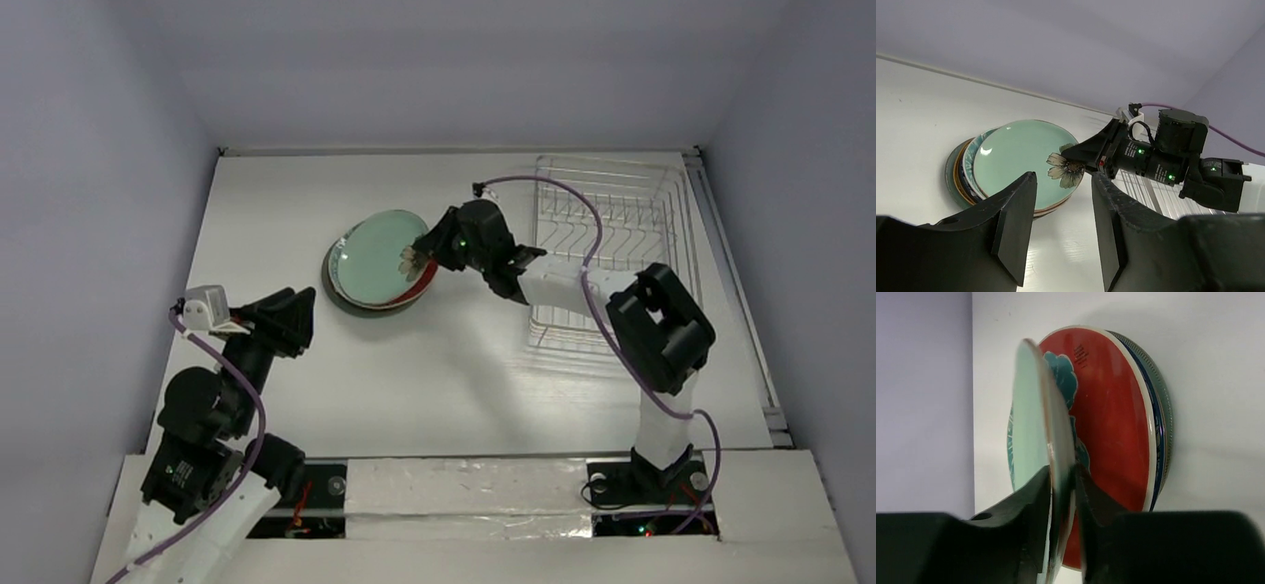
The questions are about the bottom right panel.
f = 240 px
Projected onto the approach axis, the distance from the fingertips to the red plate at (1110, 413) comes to 4.3 centimetres.
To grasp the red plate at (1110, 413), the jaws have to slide right.
